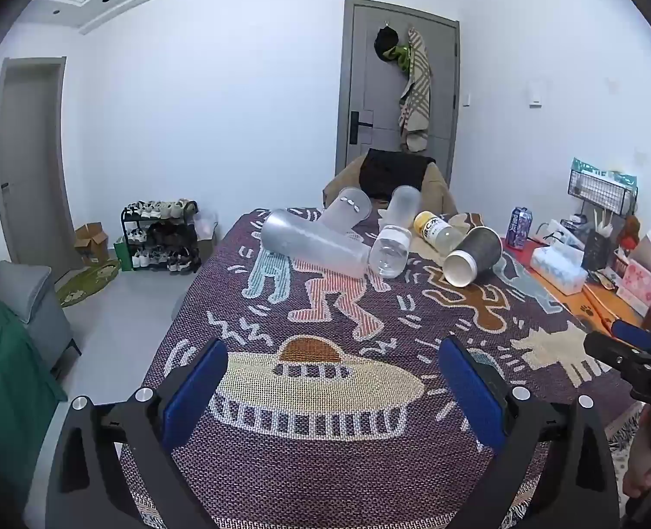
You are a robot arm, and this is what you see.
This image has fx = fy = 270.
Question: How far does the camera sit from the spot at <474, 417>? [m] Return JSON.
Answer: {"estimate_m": 0.07}

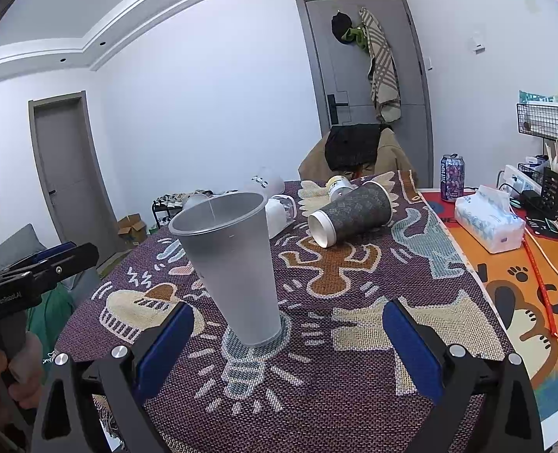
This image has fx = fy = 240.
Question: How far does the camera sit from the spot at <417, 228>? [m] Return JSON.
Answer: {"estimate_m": 0.39}

